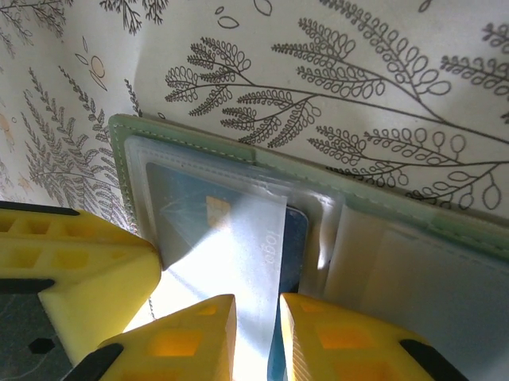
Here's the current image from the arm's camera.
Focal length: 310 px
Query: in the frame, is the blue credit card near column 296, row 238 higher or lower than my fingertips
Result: higher
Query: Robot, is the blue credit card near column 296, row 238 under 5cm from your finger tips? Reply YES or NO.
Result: YES
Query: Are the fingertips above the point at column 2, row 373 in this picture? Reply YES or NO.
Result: YES
